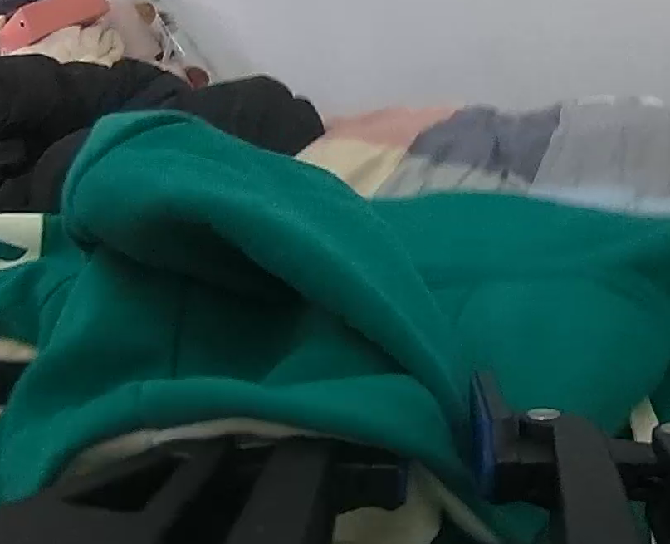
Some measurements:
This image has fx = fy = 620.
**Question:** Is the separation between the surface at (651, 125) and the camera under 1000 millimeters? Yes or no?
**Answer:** yes

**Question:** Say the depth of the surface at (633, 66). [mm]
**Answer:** 1443

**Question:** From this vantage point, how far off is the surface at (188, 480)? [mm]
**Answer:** 78

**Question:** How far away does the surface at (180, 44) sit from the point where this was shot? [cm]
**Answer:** 211

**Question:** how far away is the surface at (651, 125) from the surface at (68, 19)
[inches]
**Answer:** 84

